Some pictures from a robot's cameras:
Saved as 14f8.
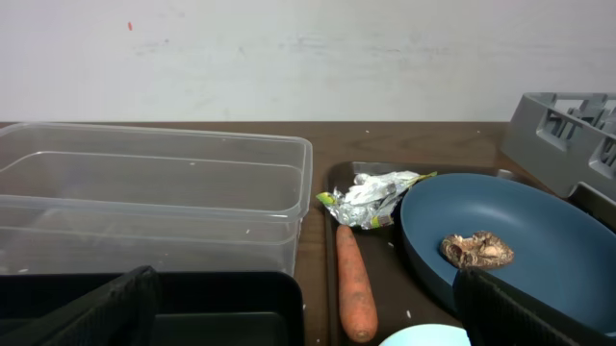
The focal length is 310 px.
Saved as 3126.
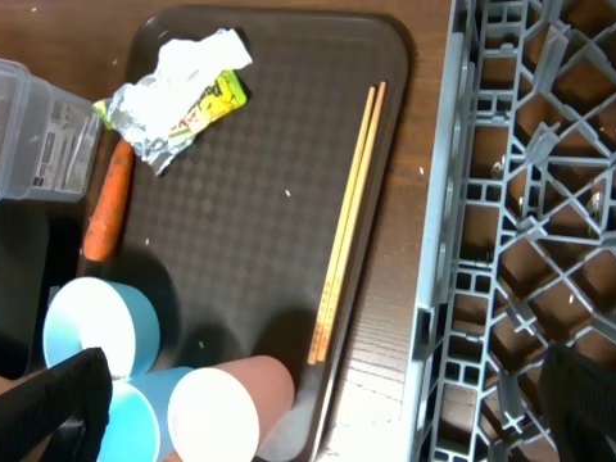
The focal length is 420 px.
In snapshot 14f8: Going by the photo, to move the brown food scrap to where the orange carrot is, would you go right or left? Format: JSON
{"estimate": "left"}
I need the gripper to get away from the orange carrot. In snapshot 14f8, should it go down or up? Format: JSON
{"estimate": "up"}
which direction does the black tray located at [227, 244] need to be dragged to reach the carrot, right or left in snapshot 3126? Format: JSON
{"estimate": "left"}
